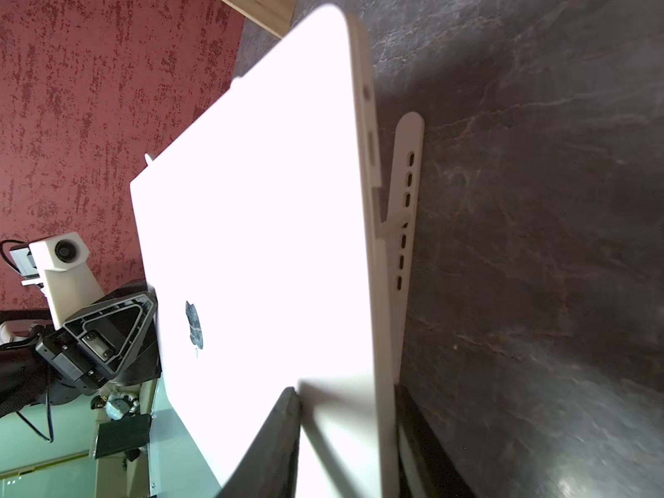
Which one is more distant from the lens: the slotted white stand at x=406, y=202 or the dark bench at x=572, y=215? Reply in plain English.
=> My answer is the slotted white stand.
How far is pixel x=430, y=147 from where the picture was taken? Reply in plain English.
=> That's 19.2 cm.
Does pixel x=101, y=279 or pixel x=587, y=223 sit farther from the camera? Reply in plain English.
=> Pixel x=101, y=279, by depth.
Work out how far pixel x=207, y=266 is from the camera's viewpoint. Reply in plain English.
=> Close to 15.3 cm.
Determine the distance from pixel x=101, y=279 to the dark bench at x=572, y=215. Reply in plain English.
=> Around 84.2 cm.
